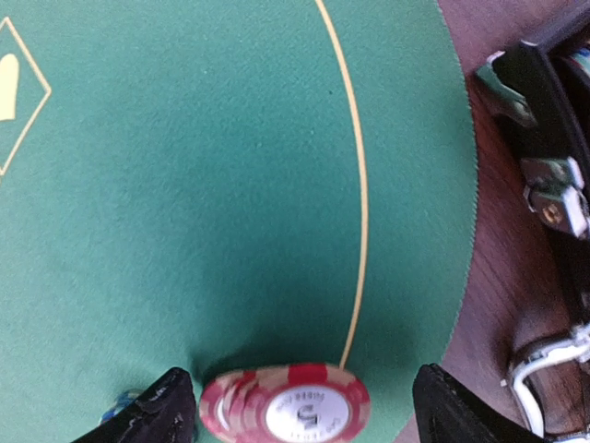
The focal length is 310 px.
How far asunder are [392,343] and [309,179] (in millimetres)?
60

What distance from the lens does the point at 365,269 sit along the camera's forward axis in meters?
0.09

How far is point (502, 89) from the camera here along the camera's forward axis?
69mm

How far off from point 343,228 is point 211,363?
64 millimetres

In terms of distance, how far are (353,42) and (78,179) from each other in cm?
9.6

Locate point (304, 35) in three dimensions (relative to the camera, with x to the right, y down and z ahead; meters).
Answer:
(0.001, -0.052, 0.078)

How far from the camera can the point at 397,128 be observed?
0.274 ft

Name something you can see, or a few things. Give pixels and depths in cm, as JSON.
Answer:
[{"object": "red chip", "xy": [288, 404], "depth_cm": 8.1}]

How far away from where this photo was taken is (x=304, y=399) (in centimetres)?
8.2

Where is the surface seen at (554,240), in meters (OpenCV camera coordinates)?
(0.092, 0.008, 0.087)

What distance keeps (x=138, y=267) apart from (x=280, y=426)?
0.221 feet

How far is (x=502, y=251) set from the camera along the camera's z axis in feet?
0.30

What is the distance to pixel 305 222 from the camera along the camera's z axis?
88 mm

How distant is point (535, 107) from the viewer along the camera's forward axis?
0.06 m

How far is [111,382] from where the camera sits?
3.94 inches
